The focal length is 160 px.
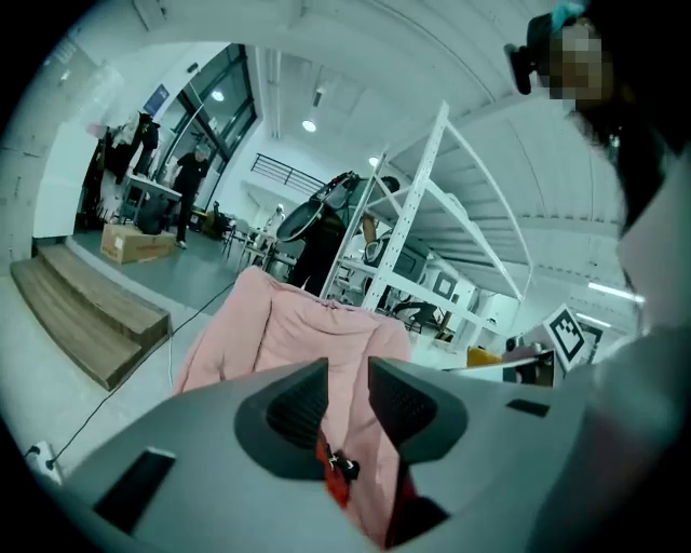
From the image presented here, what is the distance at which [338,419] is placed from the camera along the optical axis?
42.1cm

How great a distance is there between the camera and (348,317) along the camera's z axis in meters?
0.533

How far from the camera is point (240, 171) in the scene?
14.532 ft

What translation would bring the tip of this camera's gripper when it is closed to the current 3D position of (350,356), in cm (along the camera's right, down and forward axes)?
(0.7, 21.5, 40.4)

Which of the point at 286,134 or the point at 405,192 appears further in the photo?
the point at 286,134

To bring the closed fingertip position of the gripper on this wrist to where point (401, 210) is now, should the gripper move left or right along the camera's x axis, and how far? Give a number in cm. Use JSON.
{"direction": "right", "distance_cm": 21.9}

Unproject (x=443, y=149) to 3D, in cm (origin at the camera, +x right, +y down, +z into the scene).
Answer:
(56.5, -74.5, 71.8)

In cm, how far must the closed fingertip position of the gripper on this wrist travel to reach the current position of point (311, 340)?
41.6

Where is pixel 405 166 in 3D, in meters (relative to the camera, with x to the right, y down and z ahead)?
(0.446, -0.832, 1.046)

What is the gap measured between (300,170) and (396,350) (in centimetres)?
670.7

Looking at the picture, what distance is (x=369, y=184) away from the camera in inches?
41.80

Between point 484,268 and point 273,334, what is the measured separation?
152.1 cm

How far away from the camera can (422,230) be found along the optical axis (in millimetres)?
1089

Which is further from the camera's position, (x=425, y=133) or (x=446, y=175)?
(x=446, y=175)

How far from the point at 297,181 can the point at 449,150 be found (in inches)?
238.10

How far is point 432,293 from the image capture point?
0.685m

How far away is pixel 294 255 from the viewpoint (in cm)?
224.8

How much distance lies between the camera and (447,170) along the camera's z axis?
86.2 cm

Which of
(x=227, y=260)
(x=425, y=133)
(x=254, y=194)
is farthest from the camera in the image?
(x=254, y=194)

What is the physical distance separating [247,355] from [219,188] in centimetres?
593.3

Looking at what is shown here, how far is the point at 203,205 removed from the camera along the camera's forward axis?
149.13 inches

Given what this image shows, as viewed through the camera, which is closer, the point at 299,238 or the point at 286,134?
the point at 299,238

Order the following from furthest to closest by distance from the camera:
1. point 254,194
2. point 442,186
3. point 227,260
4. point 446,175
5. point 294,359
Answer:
point 254,194
point 227,260
point 442,186
point 446,175
point 294,359

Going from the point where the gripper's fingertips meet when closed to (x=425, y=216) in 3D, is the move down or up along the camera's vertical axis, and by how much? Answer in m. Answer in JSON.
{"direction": "up", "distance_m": 0.407}

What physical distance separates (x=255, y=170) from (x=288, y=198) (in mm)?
1734

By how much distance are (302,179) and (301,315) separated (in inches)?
253.49

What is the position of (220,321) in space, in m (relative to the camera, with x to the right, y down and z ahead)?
(-0.320, 0.113, 0.349)
